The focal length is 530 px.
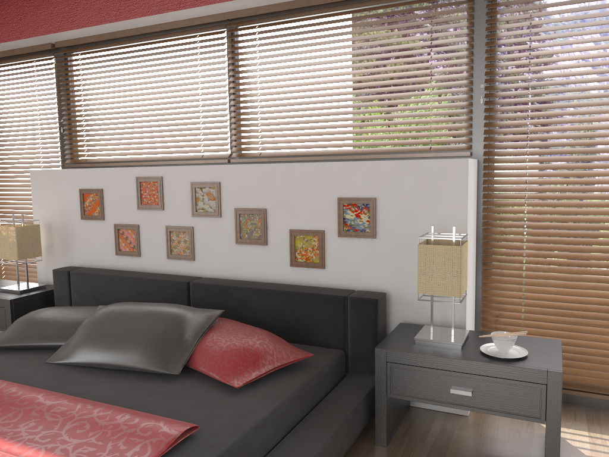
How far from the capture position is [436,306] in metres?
2.50

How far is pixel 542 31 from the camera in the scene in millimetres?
2430

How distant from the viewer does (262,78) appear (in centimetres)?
315

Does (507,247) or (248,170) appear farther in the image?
(248,170)

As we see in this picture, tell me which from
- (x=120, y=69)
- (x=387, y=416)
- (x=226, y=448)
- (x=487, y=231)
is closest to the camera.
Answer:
(x=226, y=448)

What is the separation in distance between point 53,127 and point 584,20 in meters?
3.45

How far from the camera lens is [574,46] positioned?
2.44m

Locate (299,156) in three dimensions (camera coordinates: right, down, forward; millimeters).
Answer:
(-29, -421, 3069)

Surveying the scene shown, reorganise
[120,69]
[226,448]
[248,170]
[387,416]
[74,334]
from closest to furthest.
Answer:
[226,448] < [387,416] < [74,334] < [248,170] < [120,69]

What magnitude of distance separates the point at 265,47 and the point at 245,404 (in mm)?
2087

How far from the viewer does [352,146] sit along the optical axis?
2.88 m

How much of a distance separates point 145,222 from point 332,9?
1.64m

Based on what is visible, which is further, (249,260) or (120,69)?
(120,69)

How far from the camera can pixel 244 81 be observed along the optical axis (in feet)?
10.5

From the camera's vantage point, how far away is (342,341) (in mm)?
2526

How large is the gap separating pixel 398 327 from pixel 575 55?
1.51 m

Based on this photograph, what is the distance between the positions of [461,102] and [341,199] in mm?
793

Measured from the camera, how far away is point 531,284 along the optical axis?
2.56 meters

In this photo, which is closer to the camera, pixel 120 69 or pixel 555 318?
pixel 555 318

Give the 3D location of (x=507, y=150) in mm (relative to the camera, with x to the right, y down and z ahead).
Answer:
(989, -378, 2569)

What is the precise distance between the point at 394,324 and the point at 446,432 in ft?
1.77

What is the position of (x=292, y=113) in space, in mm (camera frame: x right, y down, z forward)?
(-68, -675, 3093)

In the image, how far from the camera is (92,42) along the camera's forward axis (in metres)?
3.66
